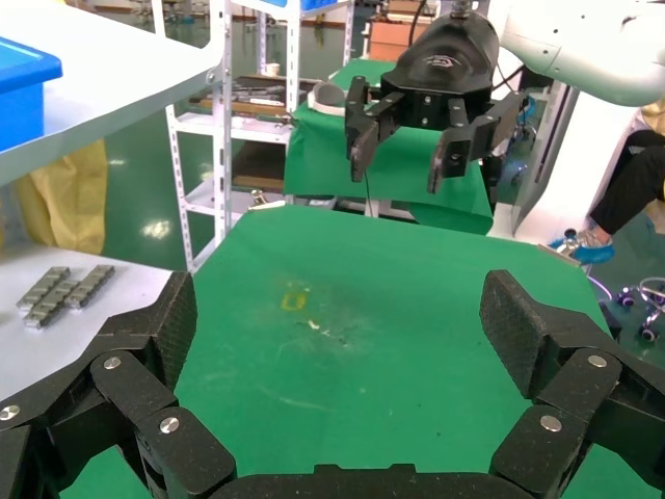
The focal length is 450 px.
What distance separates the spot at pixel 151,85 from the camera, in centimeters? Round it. 52 centimeters
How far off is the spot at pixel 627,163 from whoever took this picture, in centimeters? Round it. 180 centimeters
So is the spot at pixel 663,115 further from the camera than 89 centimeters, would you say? yes
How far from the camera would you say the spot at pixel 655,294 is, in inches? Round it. 88 inches
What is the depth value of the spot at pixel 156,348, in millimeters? 116 millimeters
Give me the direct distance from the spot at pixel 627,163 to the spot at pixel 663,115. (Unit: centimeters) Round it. 31 centimeters
